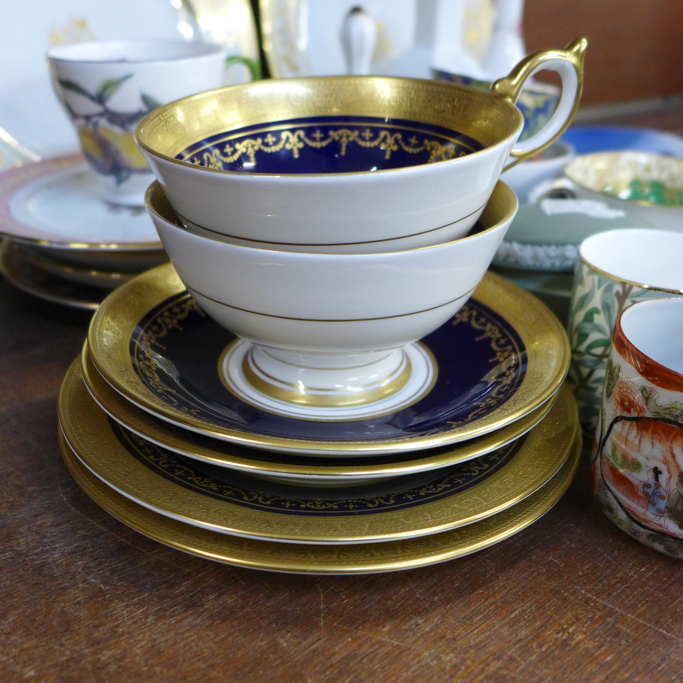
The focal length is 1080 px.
What's your best estimate of how long the cobalt blue saucer at pixel x=457, y=406 is (millimetres)? Answer: 154 millimetres
What distance is the gold rimmed plate at pixel x=313, y=507 from the camera at (millimetres)? Answer: 311 millimetres
Tell me which of the cobalt blue saucer at pixel x=457, y=406 and the gold rimmed saucer at pixel x=326, y=554 is more distant from the lens. Answer: the cobalt blue saucer
In three-dimensional space, how far apart are the gold rimmed plate at pixel x=313, y=507 and the white teacup with leaf design at pixel x=126, y=99 (millimetres)? Answer: 219 millimetres
